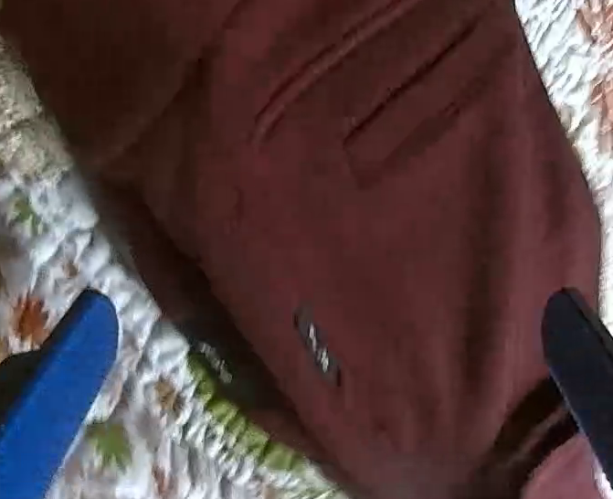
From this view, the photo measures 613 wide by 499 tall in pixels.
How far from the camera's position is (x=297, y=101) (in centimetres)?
15.5

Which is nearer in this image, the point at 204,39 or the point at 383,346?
the point at 204,39

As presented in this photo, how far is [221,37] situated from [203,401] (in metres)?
0.103

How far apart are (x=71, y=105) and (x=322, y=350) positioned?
10.2 centimetres

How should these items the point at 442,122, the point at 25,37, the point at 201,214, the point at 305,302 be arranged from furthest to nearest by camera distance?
1. the point at 442,122
2. the point at 305,302
3. the point at 201,214
4. the point at 25,37

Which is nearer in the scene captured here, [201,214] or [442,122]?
[201,214]

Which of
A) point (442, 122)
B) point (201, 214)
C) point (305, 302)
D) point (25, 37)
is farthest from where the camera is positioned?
point (442, 122)

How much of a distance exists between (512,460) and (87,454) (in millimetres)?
214

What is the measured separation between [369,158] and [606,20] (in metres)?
0.338

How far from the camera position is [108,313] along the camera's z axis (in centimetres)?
11.1

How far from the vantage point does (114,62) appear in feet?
0.390

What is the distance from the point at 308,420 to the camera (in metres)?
0.173

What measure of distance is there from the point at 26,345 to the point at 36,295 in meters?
0.012

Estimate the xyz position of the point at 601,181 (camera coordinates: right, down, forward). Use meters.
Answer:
(0.224, -0.045, 0.385)

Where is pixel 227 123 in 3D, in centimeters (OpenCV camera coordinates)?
(-2.0, -3.1, 13.6)

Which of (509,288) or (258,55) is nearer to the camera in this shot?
(258,55)

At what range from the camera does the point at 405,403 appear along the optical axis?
20.9 cm

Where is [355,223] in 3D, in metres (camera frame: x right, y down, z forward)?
(0.016, -0.008, 0.179)

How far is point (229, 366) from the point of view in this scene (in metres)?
0.167

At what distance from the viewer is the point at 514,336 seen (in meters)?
0.246

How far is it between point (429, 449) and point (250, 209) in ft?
0.464

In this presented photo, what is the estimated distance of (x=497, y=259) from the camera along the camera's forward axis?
9.09 inches

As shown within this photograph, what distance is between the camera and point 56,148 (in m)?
0.124
